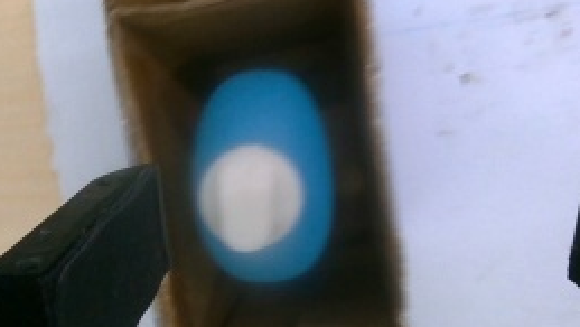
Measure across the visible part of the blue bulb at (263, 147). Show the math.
Actual size ≈ 8.1 cm
Opposite edges: (263, 70), (263, 281)
Size in the image = 281 - 70 = 211 px
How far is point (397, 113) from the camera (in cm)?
34.4
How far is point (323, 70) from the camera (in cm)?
32.9
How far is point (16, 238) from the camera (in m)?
0.357
